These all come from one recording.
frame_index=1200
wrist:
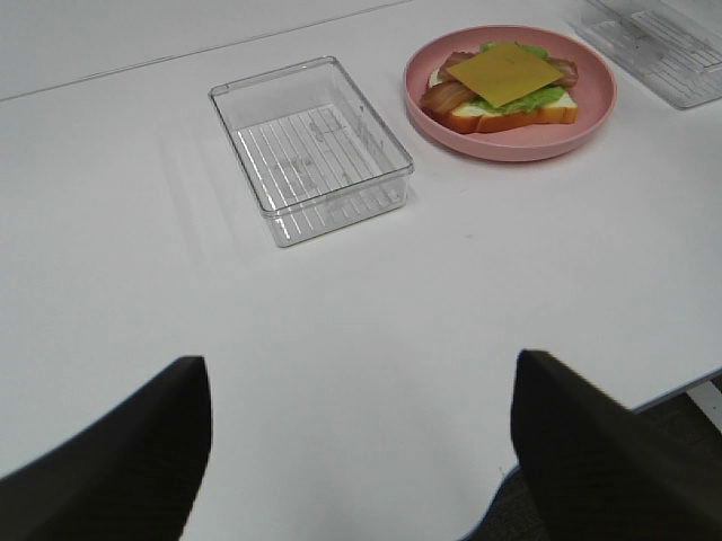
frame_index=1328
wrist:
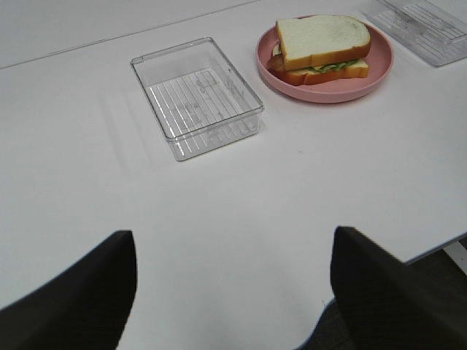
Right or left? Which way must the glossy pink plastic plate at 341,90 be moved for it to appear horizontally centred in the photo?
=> left
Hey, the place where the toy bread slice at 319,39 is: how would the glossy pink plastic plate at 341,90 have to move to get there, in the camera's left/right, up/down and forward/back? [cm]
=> left by 3.2 centimetres, up by 7.6 centimetres, forward by 0.1 centimetres
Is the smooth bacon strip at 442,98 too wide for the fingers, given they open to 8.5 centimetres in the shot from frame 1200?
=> nope
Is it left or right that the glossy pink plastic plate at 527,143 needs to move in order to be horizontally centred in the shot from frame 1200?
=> left
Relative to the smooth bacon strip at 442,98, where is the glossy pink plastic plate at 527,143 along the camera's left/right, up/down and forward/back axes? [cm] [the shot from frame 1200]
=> right by 7.9 centimetres, down by 4.7 centimetres, back by 1.3 centimetres
